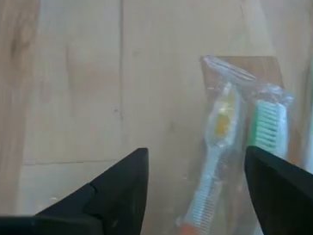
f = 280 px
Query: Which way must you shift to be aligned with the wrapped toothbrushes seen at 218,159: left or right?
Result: right
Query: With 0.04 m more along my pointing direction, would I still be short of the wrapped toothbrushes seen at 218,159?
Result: No.
